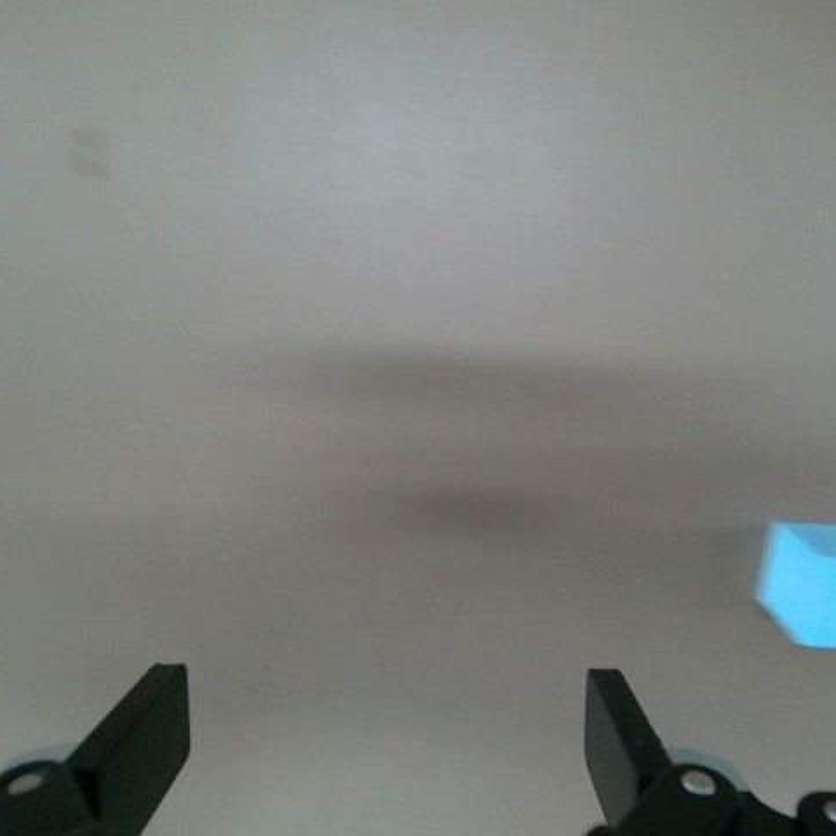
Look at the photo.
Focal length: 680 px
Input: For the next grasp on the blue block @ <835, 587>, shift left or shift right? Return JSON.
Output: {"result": "right"}
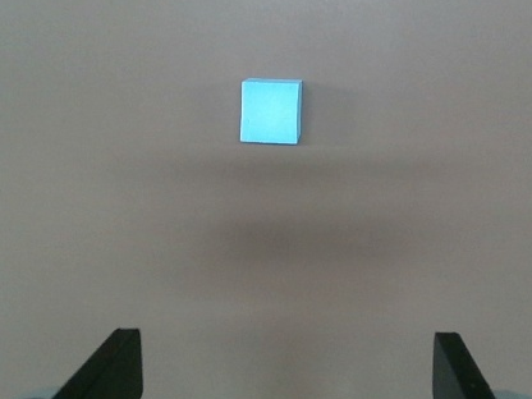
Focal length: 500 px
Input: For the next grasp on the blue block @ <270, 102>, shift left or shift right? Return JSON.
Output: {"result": "left"}
